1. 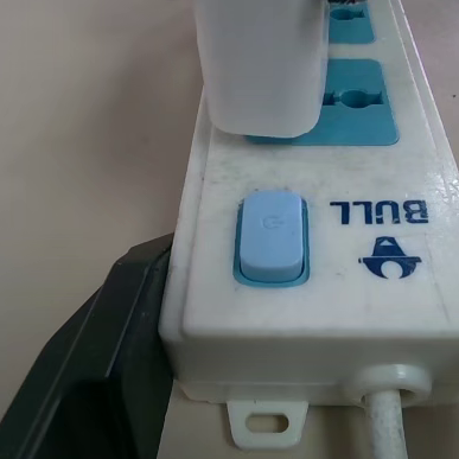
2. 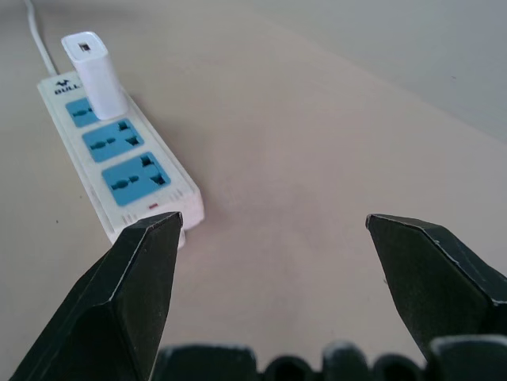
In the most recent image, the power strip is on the left.
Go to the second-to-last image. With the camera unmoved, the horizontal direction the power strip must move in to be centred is left.
